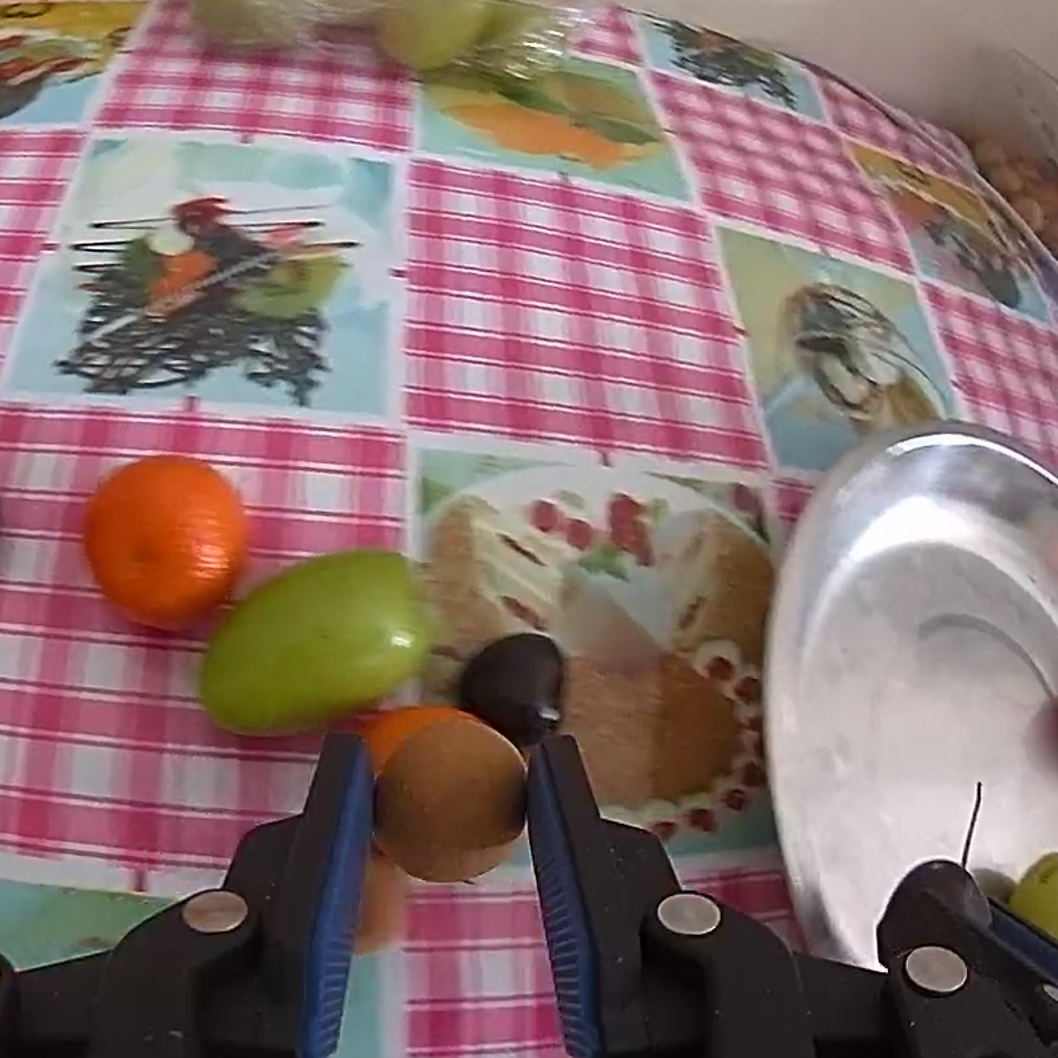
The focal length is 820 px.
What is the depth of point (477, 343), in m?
0.261
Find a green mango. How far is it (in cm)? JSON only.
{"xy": [332, 634], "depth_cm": 17.5}
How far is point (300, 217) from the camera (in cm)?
26.9
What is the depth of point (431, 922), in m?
0.182
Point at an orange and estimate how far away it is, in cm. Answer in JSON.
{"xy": [169, 518], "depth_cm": 17.6}
